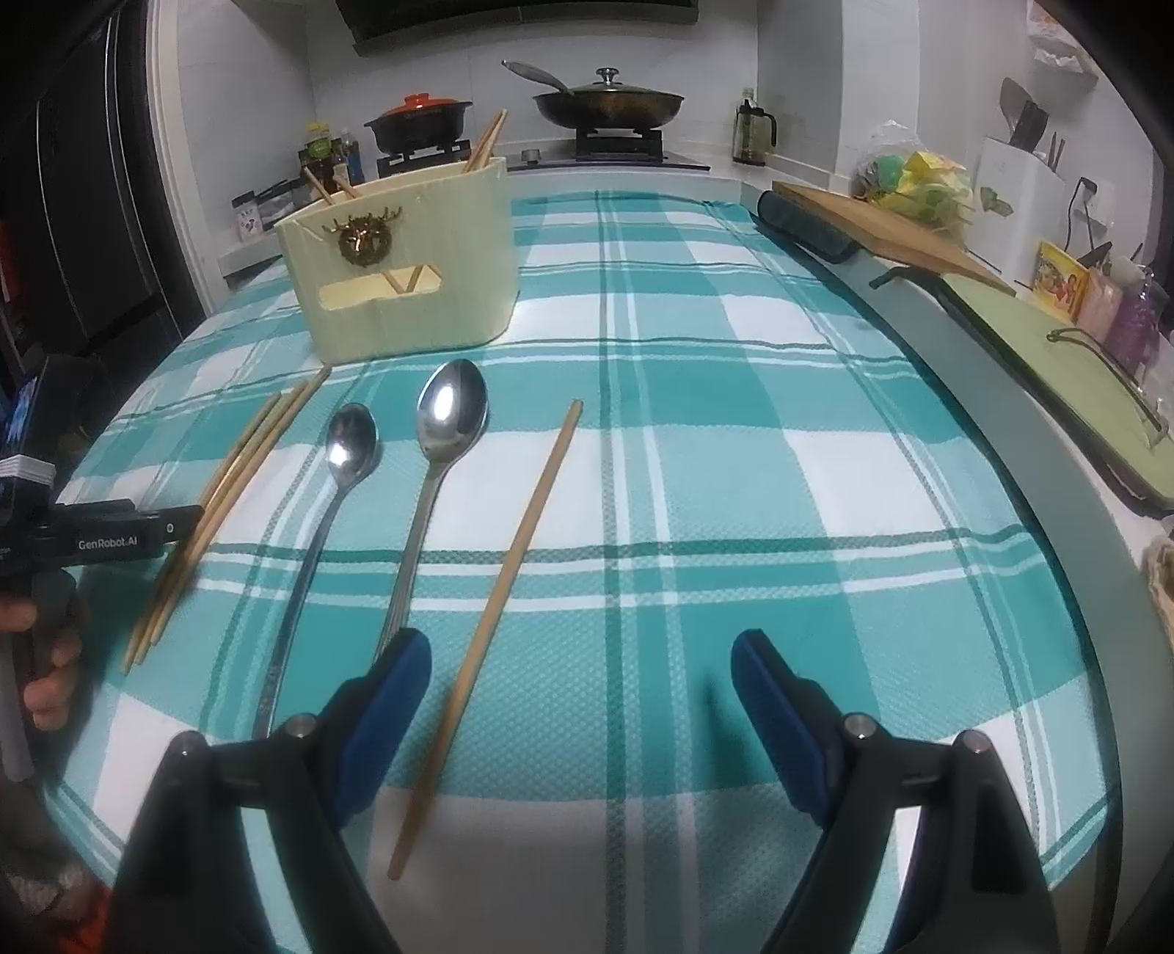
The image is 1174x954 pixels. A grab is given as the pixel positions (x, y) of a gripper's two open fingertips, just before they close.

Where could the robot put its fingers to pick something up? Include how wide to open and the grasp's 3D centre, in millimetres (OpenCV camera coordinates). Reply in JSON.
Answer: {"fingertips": [[310, 474], [397, 426]], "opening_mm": 55, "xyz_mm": [-122, -31, 222]}

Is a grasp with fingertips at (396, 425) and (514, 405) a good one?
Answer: Yes

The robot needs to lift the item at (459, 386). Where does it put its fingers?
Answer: [[401, 424], [509, 406]]

